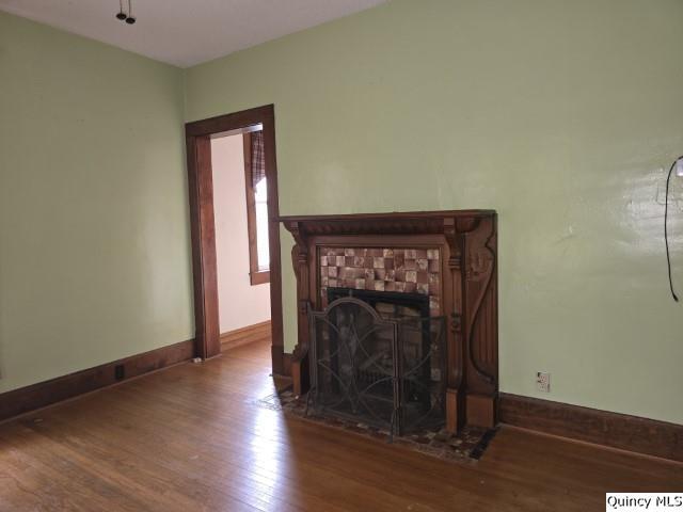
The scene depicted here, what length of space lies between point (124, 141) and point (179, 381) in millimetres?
1970

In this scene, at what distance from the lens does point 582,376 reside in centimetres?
251

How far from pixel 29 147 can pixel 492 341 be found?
10.7ft

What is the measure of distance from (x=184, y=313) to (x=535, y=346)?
9.78ft

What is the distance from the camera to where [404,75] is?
9.62 ft

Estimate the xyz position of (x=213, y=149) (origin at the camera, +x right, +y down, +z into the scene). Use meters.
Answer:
(-1.28, -1.06, 4.62)

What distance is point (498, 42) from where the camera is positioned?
8.54 feet

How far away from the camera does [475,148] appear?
272 cm

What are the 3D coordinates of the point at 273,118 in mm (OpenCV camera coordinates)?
(-527, -1066, 3584)

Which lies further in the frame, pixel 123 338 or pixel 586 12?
pixel 123 338

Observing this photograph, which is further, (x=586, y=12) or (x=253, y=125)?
(x=253, y=125)

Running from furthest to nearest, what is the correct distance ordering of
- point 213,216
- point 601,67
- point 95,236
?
1. point 213,216
2. point 95,236
3. point 601,67

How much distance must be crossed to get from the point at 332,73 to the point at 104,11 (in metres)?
1.53

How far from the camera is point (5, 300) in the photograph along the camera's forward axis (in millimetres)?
3006

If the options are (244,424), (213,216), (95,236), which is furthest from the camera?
(213,216)

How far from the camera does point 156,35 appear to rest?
3393 mm

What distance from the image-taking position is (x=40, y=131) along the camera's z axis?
3156 millimetres

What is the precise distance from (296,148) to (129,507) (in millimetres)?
2471

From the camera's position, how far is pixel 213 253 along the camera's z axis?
14.2 feet

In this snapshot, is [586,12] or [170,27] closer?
[586,12]

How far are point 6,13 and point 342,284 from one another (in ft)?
9.18

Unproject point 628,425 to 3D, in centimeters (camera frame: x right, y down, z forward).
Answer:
(149, 88, 240)

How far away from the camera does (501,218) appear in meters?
2.67
